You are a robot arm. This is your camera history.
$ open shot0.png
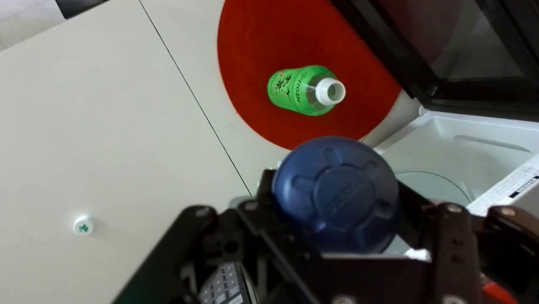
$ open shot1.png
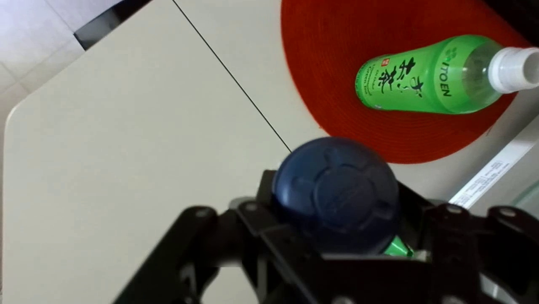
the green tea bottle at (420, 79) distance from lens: 0.267 meters.
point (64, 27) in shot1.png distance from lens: 0.960 meters.
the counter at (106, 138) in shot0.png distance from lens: 0.495 meters.
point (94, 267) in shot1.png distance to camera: 0.379 meters.
